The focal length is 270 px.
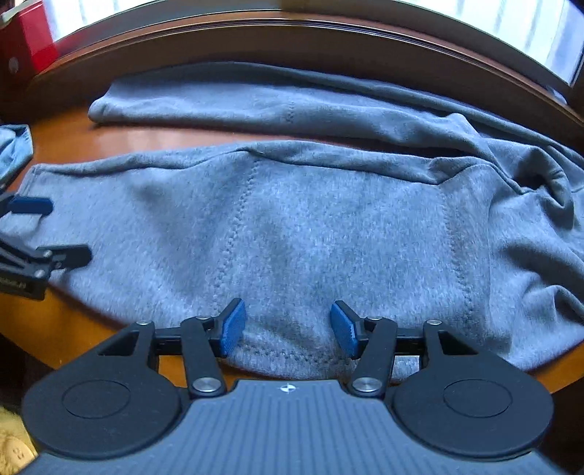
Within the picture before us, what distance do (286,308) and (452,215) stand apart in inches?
4.82

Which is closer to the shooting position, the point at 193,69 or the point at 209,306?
the point at 209,306

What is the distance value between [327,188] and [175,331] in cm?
12.3

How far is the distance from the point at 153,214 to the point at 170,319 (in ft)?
0.23

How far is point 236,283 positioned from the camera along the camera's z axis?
0.13 meters

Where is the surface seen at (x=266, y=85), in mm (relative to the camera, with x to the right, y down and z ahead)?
(-36, -190, 271)

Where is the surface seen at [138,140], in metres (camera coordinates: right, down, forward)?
(-0.166, -0.114, 0.230)

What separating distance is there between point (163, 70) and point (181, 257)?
0.30 meters

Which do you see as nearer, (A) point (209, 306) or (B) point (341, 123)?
(A) point (209, 306)

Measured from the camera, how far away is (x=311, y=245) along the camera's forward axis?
0.467 feet

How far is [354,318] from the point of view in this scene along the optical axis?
10.1cm

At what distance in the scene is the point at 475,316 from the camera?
120 mm

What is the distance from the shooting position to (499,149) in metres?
0.23

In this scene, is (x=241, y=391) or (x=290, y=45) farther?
(x=290, y=45)

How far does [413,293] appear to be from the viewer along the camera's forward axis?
5.26 inches

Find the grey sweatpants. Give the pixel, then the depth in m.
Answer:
(329, 227), 0.151 m

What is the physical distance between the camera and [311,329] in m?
0.12

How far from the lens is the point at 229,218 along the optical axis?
0.15 metres
